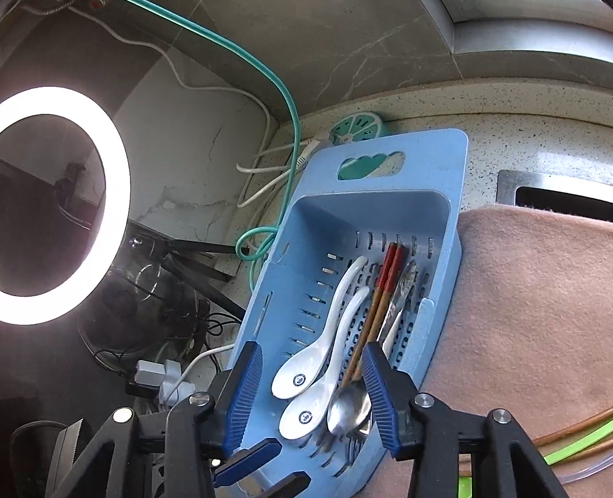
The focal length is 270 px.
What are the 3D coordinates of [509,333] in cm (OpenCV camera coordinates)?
(13.7, 5.3, 13.6)

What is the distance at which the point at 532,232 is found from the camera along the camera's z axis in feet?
0.487

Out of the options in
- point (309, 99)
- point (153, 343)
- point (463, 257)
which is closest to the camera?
point (463, 257)

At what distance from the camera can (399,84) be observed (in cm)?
29.7

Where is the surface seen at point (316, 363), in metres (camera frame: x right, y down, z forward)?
(0.010, 0.114, 0.253)

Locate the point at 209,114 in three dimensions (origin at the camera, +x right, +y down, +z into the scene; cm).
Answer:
(-16.3, -23.2, 39.8)

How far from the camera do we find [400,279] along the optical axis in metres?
0.240

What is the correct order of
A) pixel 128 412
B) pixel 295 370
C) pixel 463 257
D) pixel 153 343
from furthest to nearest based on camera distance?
pixel 153 343 → pixel 295 370 → pixel 463 257 → pixel 128 412

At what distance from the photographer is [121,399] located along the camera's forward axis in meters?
0.503

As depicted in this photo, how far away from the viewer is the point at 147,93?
0.318 metres

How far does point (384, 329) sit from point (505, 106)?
0.297m

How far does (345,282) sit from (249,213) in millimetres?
268

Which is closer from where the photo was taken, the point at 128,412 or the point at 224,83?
the point at 128,412

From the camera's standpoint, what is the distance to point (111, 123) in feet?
0.720

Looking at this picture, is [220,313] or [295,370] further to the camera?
[220,313]

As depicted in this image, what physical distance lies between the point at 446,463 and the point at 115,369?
54.9cm

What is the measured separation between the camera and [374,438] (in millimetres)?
126

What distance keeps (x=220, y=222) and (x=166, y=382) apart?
12.19 inches

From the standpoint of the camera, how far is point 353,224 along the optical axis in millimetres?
286

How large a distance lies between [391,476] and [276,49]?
0.496 meters

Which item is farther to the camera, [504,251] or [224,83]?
[224,83]

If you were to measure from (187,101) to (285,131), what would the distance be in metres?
0.195

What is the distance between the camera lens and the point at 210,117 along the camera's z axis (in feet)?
1.314
